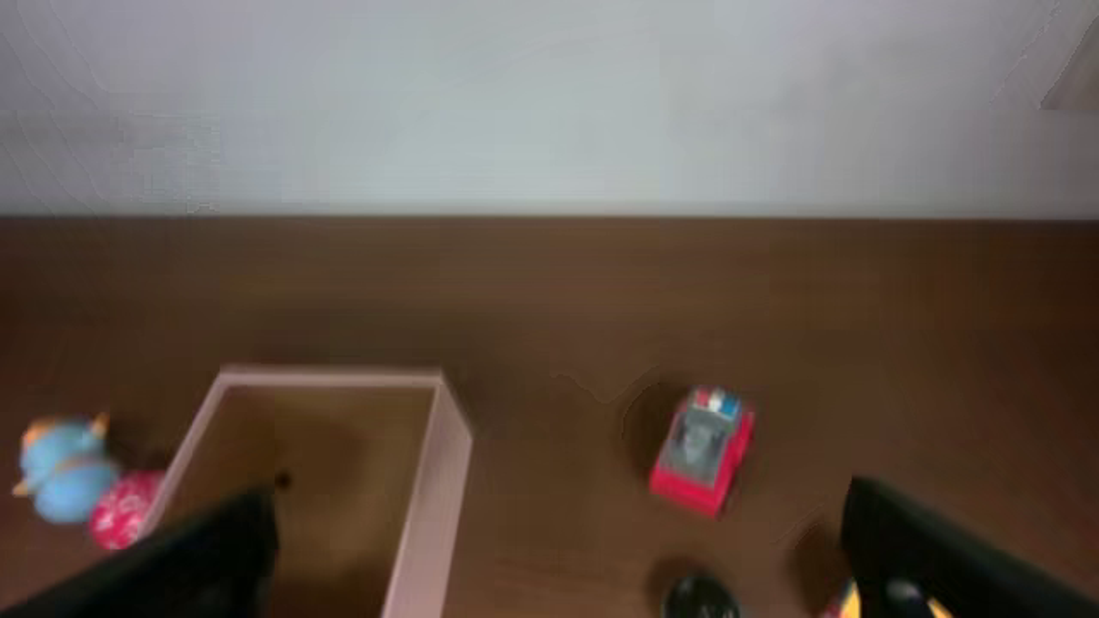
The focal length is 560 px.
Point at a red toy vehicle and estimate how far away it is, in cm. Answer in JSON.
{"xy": [704, 448], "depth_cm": 38.4}
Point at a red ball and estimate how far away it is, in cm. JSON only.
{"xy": [124, 505], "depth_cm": 44.1}
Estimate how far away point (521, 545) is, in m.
0.426
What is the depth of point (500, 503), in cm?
44.9
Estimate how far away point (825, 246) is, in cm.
58.6
